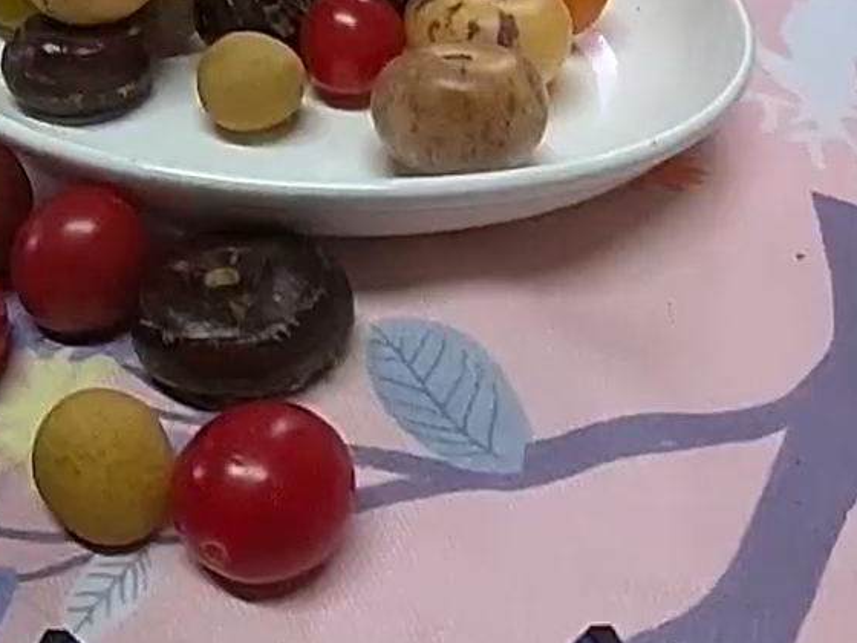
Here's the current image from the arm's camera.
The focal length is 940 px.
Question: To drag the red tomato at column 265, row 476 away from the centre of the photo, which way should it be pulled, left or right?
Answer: left

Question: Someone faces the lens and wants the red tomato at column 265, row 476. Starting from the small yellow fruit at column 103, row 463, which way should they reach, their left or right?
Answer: left

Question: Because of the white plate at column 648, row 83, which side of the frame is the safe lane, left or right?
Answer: left

